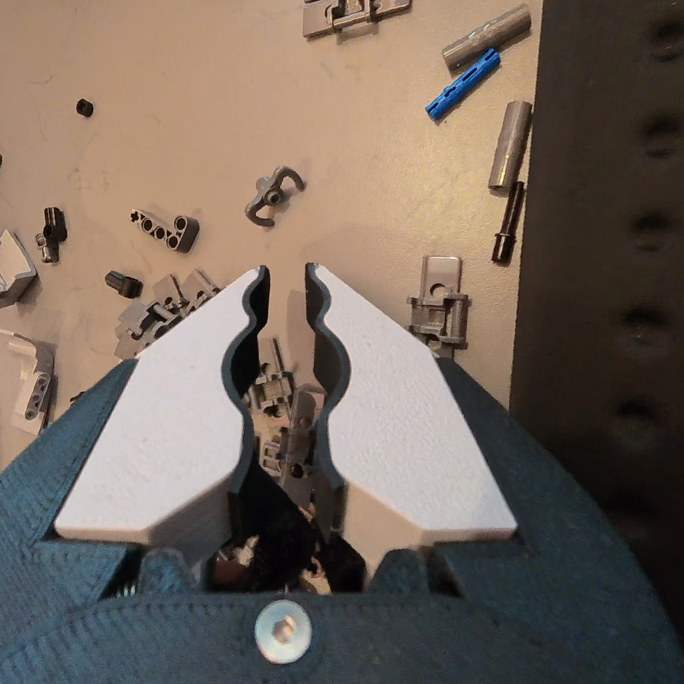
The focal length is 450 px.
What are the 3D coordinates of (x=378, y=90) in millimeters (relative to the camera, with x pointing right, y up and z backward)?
(11, 86, -152)

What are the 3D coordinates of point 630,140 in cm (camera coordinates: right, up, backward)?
(6.6, 4.8, -11.2)

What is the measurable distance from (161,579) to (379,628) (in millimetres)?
27

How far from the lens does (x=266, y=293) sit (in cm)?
12.6

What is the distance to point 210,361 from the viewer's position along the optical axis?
91mm

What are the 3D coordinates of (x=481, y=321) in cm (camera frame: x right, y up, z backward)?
(4.1, 0.7, -14.5)

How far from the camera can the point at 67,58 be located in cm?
20.4

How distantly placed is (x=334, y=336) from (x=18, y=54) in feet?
0.85

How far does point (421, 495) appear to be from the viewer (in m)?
0.07

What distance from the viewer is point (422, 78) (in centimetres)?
14.7

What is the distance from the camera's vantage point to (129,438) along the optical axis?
0.07m

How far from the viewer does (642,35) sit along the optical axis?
0.11 metres

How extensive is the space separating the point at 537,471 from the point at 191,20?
20.9cm

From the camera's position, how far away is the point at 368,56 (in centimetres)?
15.3

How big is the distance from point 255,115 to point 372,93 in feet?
0.15

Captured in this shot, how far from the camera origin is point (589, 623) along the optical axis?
5.9cm
